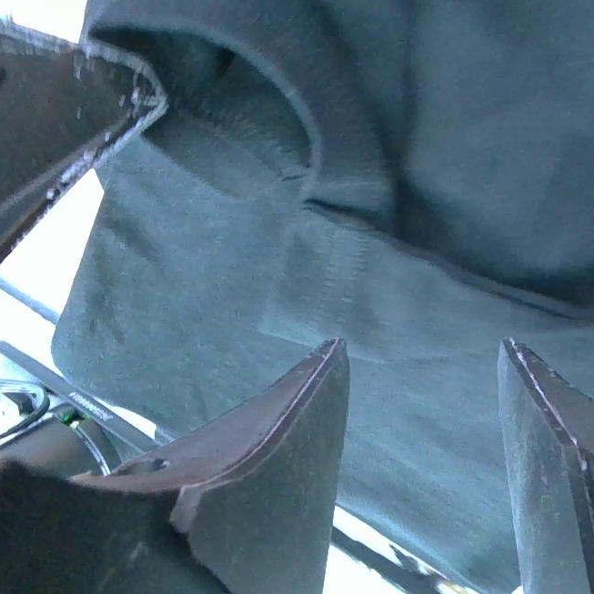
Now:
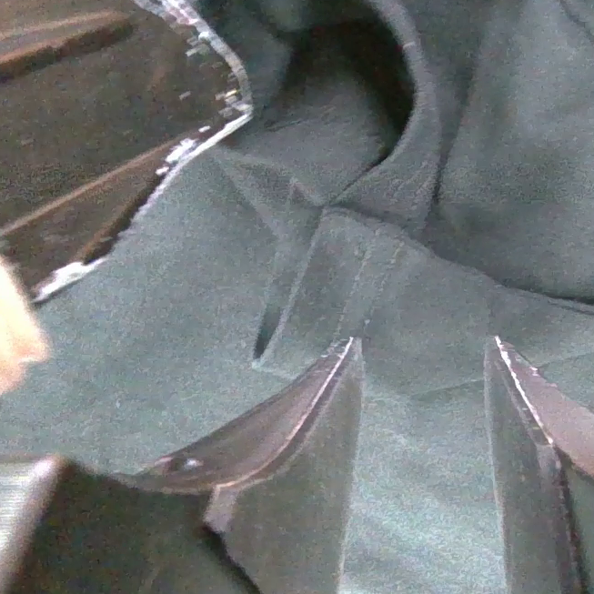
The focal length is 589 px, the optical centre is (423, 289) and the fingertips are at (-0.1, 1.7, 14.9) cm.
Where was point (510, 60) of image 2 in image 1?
[437, 67]
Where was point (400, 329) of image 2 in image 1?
[380, 307]
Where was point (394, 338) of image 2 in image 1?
[377, 315]
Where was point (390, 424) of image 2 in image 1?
[393, 379]
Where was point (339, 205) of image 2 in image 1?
[304, 202]
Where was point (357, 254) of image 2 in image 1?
[330, 244]
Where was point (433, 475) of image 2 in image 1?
[435, 427]
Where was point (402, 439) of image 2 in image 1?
[407, 393]
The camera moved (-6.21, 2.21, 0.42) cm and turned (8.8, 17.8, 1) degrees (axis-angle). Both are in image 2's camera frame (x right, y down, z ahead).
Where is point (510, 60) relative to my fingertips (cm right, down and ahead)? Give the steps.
Match in image 1: (437, 67)
Lens distortion: small
Without the rotation = (437, 67) rotated by (-8.8, -17.8, -1) degrees = (249, 160)
Disparity in x = 249 - 510 = -261 px
Pixels from centre = 249 - 423 = -174 px
Depth = (focal length * move right - pixels from centre * move ahead) / disparity = (589 * (-6.21) - (-174) * 0.42) / (-261) = (-3657.69 - (-73.08)) / (-261) = -3584.61 / (-261) = 13.7 cm
Right of the camera = (x - centre x) * depth / focal length = (510 - 423) * 13.7 / 589 = 2.0 cm
Down from the camera = (y - centre y) * depth / focal length = (60 - 289) * 13.7 / 589 = -5.3 cm
Offset = (right, down, depth) - fingertips = (2.0, -5.3, 13.7) - (-0.1, 1.7, 14.9) = (2.1, -7.0, -1.2) cm
Between the fingers? no
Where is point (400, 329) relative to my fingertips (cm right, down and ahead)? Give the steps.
Match in image 1: (380, 307)
Lens distortion: small
Without the rotation = (380, 307) rotated by (-8.8, -17.8, -1) degrees = (184, 407)
Disparity in x = 184 - 400 = -216 px
Pixels from centre = 184 - 423 = -239 px
Depth = (focal length * move right - pixels from centre * move ahead) / disparity = (589 * (-6.21) - (-239) * 0.42) / (-216) = (-3657.69 - (-100.38)) / (-216) = -3557.31 / (-216) = 16.5 cm
Right of the camera = (x - centre x) * depth / focal length = (400 - 423) * 16.5 / 589 = -0.6 cm
Down from the camera = (y - centre y) * depth / focal length = (329 - 289) * 16.5 / 589 = 1.1 cm
Offset = (right, down, depth) - fingertips = (-0.6, 1.1, 16.5) - (-0.1, 1.7, 14.9) = (-0.5, -0.6, 1.6) cm
Between the fingers? maybe
